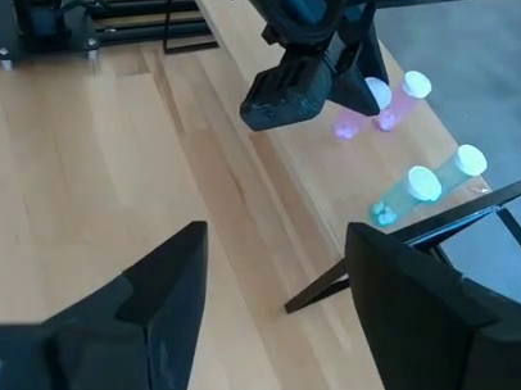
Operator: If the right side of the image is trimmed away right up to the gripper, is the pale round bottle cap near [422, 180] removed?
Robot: yes
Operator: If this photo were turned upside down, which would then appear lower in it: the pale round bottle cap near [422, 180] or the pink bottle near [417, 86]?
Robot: the pink bottle
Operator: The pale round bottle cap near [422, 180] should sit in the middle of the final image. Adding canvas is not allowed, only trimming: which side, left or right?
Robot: left
